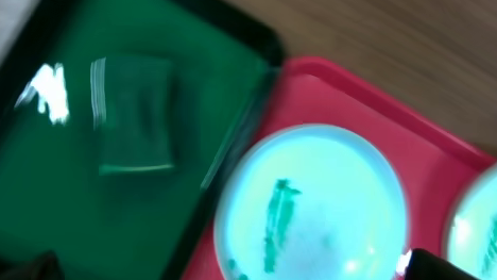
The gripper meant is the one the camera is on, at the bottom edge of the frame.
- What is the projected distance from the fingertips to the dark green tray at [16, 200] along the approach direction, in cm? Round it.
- 15 cm in the pointing direction.
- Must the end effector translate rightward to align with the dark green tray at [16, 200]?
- no
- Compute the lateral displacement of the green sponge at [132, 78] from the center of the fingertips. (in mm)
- Best guess: 82 mm left.
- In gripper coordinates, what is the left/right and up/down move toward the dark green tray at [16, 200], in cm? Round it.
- The gripper should go 17 cm left and 8 cm down.
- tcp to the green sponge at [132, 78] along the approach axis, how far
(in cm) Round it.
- 20 cm.
